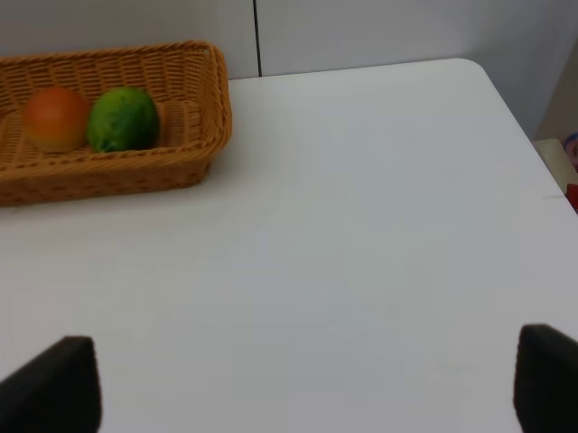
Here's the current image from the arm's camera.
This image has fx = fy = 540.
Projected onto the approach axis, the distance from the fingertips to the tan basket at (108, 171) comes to 0.345 m.
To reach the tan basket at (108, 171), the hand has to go left.
